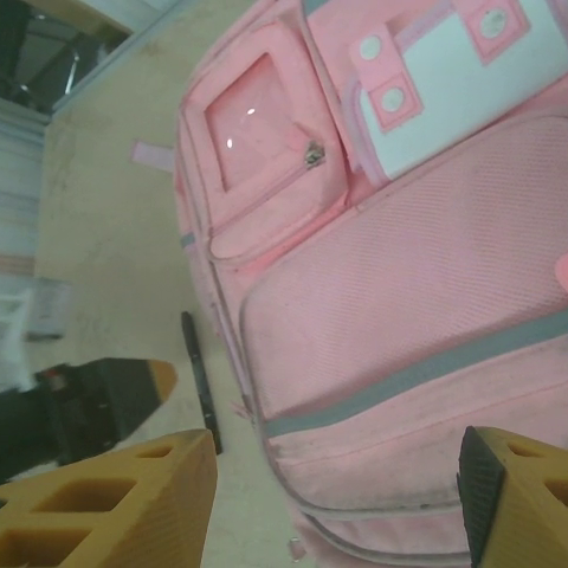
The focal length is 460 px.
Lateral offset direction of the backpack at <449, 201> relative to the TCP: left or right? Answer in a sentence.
To grasp the backpack at <449, 201>, the jaws have to slide right.
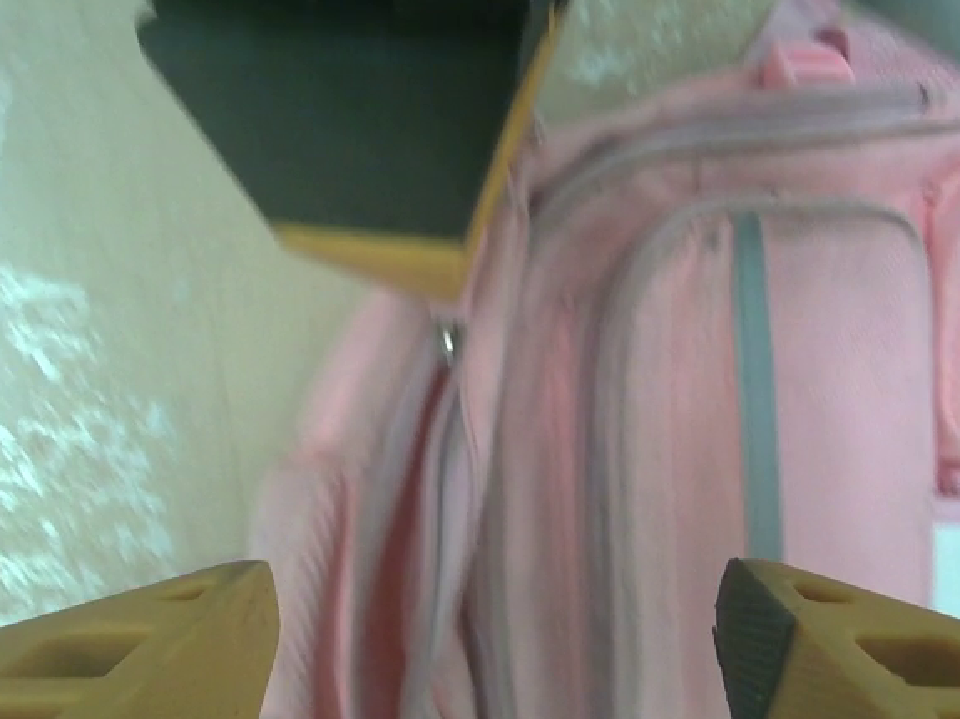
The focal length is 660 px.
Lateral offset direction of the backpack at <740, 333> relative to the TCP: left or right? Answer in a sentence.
To grasp the backpack at <740, 333>, the jaws have to slide right.
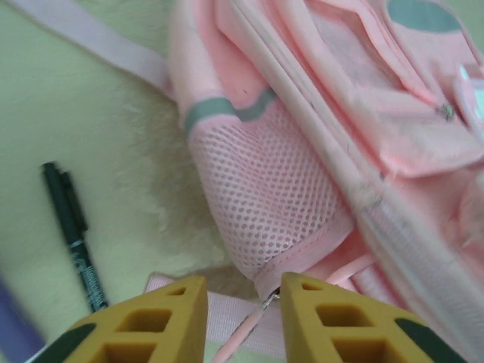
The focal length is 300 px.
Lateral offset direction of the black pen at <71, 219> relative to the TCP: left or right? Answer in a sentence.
To grasp the black pen at <71, 219>, the jaws have to slide left.
